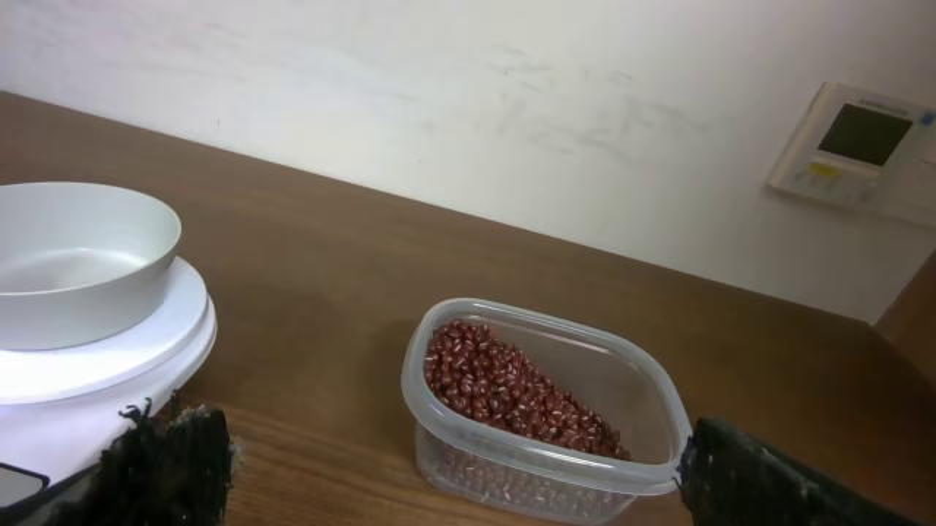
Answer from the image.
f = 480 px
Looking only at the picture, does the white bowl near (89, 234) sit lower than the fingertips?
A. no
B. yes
A.
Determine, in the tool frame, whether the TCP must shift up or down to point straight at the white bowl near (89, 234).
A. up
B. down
B.
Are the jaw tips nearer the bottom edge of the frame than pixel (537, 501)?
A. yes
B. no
B.
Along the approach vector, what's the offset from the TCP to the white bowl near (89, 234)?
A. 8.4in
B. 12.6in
A.
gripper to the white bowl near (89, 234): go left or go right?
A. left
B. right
A.
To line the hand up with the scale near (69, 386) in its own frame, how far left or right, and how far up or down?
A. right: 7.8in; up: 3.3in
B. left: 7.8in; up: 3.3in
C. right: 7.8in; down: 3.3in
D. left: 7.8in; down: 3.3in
D.
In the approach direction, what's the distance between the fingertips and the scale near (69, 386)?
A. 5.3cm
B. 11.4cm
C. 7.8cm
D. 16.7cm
B.
